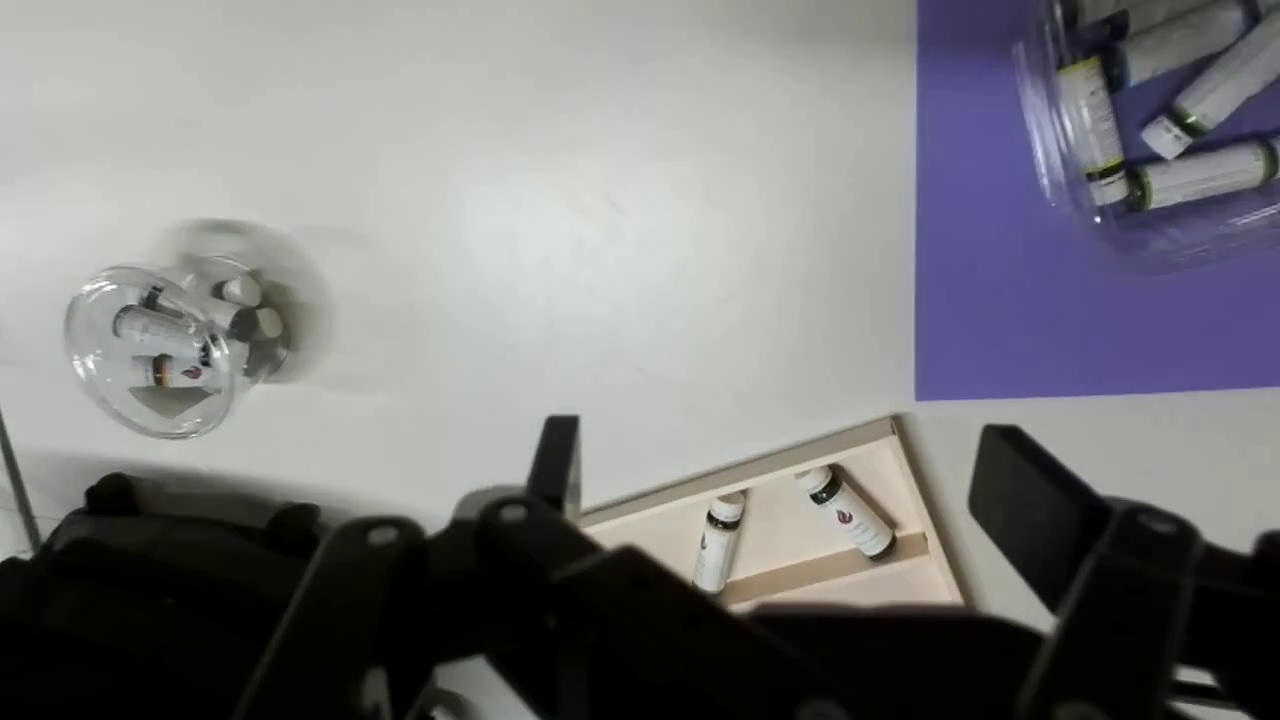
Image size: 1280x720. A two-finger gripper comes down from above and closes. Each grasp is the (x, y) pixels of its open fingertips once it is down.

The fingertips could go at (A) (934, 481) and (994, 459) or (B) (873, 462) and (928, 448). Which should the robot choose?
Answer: B

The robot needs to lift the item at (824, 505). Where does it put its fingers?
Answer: [[761, 434], [770, 490]]

